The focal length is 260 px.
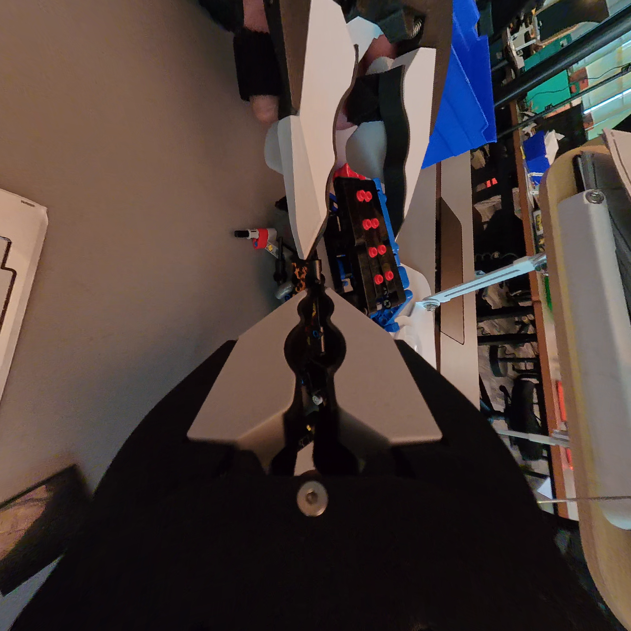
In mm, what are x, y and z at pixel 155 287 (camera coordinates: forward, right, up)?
(154, -93, 16)

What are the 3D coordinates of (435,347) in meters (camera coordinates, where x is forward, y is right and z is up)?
(0.388, 0.176, -0.047)

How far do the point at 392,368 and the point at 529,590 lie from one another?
0.166 ft

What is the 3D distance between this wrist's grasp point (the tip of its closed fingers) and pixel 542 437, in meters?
0.195

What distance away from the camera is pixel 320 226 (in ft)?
0.445

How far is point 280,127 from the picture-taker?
11.9cm

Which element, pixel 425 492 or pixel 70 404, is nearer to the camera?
pixel 425 492

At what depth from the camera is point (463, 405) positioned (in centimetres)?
7.2

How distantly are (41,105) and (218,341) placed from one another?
148 mm

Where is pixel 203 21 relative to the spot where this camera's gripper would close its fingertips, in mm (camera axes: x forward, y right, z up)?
(45, -84, 205)

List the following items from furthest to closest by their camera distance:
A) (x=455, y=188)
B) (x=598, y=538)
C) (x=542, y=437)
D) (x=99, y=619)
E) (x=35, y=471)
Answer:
(x=455, y=188) → (x=542, y=437) → (x=598, y=538) → (x=35, y=471) → (x=99, y=619)

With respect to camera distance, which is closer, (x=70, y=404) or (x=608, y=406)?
(x=70, y=404)

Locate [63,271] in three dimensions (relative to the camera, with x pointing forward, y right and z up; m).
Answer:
(0.129, -0.122, 0.021)

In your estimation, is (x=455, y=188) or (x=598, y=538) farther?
(x=455, y=188)

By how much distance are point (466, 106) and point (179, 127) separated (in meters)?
0.337

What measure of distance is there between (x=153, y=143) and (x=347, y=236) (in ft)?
0.438

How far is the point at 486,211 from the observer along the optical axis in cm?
252.8

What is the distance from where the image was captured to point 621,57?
389.2 cm

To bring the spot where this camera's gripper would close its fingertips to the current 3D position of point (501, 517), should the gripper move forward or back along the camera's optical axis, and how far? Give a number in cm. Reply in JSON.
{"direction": "back", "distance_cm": 10.2}

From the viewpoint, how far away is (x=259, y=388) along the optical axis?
7.6 cm

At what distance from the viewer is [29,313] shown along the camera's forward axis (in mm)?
119

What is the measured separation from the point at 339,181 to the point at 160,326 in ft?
0.429

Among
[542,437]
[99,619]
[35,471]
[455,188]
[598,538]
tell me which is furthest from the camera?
[455,188]

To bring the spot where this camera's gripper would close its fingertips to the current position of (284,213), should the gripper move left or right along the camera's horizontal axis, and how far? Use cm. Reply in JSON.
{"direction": "left", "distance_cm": 2.7}

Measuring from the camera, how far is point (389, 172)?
0.161m

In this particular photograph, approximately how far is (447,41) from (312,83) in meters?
0.092

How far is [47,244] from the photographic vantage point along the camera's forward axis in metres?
0.126
